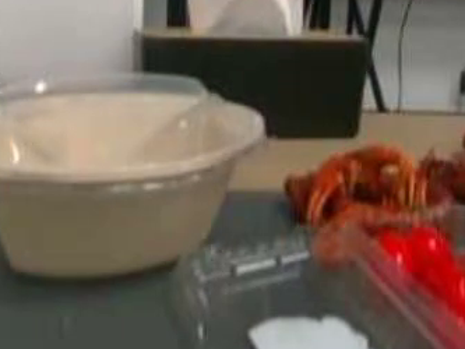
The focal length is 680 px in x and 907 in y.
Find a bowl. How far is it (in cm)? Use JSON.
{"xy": [113, 182], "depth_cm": 36.4}
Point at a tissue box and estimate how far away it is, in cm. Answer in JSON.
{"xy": [305, 81], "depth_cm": 67.8}
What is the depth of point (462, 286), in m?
0.358
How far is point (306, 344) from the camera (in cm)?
34.7
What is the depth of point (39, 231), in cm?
38.5
